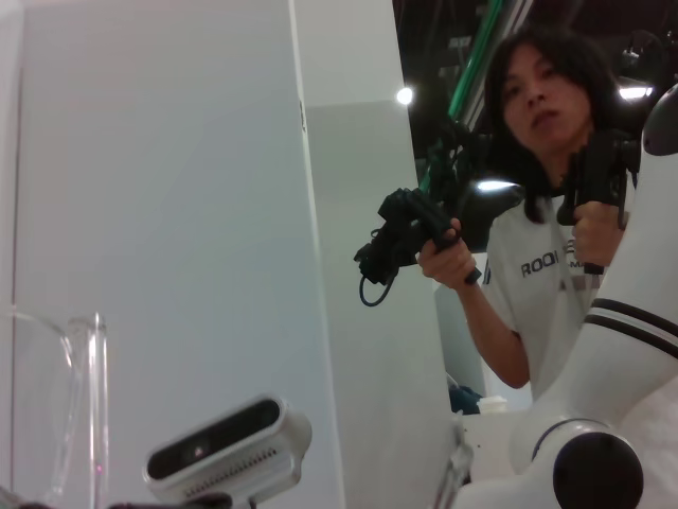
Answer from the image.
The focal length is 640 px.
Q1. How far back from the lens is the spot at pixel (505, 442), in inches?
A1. 69.7 in.

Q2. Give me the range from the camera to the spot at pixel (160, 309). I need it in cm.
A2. 81.7 cm.

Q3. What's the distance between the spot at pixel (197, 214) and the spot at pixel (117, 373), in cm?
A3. 22.4 cm.

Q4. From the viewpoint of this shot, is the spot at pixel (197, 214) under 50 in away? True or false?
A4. True.

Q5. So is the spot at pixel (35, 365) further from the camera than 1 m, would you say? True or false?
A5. False.

